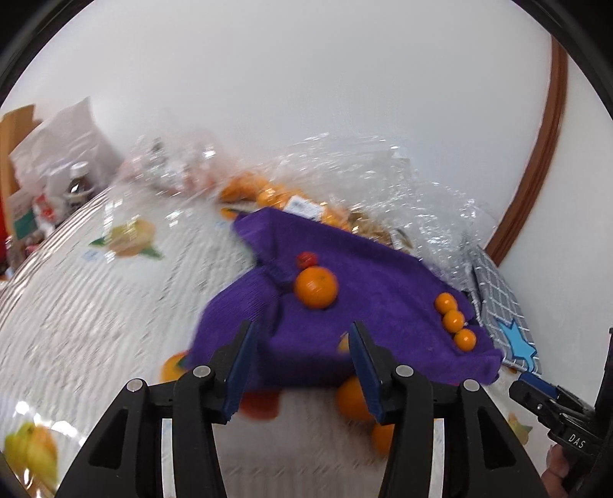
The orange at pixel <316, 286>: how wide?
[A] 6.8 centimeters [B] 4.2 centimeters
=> B
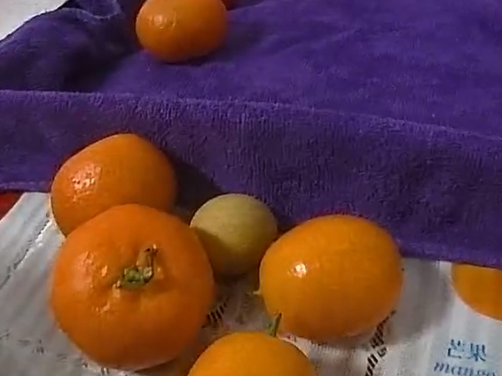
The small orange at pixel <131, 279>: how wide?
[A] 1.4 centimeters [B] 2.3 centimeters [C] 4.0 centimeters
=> C
